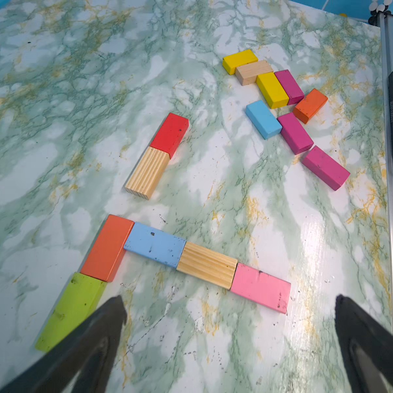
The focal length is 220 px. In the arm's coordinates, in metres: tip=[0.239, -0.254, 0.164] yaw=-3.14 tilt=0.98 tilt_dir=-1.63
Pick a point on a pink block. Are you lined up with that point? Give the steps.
Pink block: at (261, 286)
Spot straight below the gripper: (211, 312)
Error right in the image ≈ 0.050 m
Error up in the image ≈ 0.021 m
Image right, in the arm's axes = (cos(yaw), sin(yaw)) = (cos(-3.14), sin(-3.14)) = (-1.000, -0.002)
Image up, in the arm's axes = (-sin(yaw), cos(yaw)) = (0.002, -1.000)
Move = error right × image right + error up × image up = 0.050 × (-1.000, -0.002) + 0.021 × (0.002, -1.000) = (-0.050, -0.021) m
Target = tip + move = (0.239, -0.254) + (-0.050, -0.021) = (0.189, -0.275) m
Distance to move = √((-0.050)² + (-0.021)²) = 0.054 m
Lined up (within 0.02 m)? 0.054 ≥ 0.02, so no
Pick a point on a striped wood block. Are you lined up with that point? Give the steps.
Striped wood block: at (207, 265)
Spot straight below the gripper: (211, 312)
Error right in the image ≈ -0.007 m
Error up in the image ≈ 0.040 m
Image right, in the arm's axes = (cos(yaw), sin(yaw)) = (cos(-3.14), sin(-3.14)) = (-1.000, -0.002)
Image up, in the arm's axes = (-sin(yaw), cos(yaw)) = (0.002, -1.000)
Move = error right × image right + error up × image up = -0.007 × (-1.000, -0.002) + 0.040 × (0.002, -1.000) = (0.007, -0.040) m
Target = tip + move = (0.239, -0.254) + (0.007, -0.040) = (0.246, -0.294) m
Distance to move = √(0.007² + (-0.040)²) = 0.041 m
Lined up (within 0.02 m)? 0.041 ≥ 0.02, so no
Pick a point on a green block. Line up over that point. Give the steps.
Green block: at (70, 311)
Spot straight below the gripper: (211, 312)
Error right in the image ≈ -0.131 m
Error up in the image ≈ 0.000 m
Image right, in the arm's axes = (cos(yaw), sin(yaw)) = (cos(-3.14), sin(-3.14)) = (-1.000, -0.002)
Image up, in the arm's axes = (-sin(yaw), cos(yaw)) = (0.002, -1.000)
Move = error right × image right + error up × image up = -0.131 × (-1.000, -0.002) + 0.000 × (0.002, -1.000) = (0.131, 0.000) m
Target = tip + move = (0.239, -0.254) + (0.131, 0.000) = (0.370, -0.254) m
Distance to move = √(0.131² + 0.000²) = 0.131 m
Lined up to begin with (within 0.02 m)? 0.131 ≥ 0.02, so no
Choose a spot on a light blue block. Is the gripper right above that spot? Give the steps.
Light blue block: at (156, 249)
Spot straight below the gripper: (211, 312)
Error right in the image ≈ -0.062 m
Error up in the image ≈ 0.055 m
Image right, in the arm's axes = (cos(yaw), sin(yaw)) = (cos(-3.14), sin(-3.14)) = (-1.000, -0.002)
Image up, in the arm's axes = (-sin(yaw), cos(yaw)) = (0.002, -1.000)
Move = error right × image right + error up × image up = -0.062 × (-1.000, -0.002) + 0.055 × (0.002, -1.000) = (0.062, -0.055) m
Target = tip + move = (0.239, -0.254) + (0.062, -0.055) = (0.301, -0.309) m
Distance to move = √(0.062² + (-0.055)²) = 0.083 m
Lined up (within 0.02 m)? 0.083 ≥ 0.02, so no
